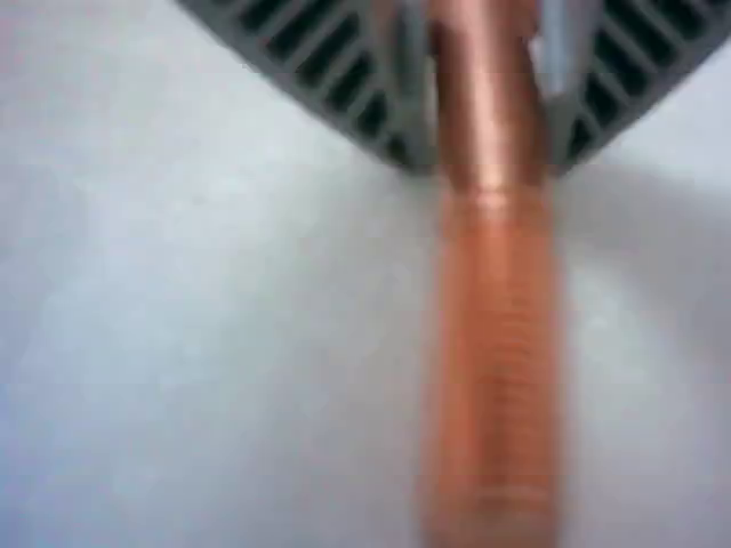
For this image, determine the depth of point (369, 166). (in mm)
Answer:
120 millimeters.
How far is point (631, 142) from me, looking through this camera (mm)?
Answer:
Around 116 millimeters.
Between point (631, 142) and point (655, 185), what's the distance (mm)?
Answer:
11 millimeters
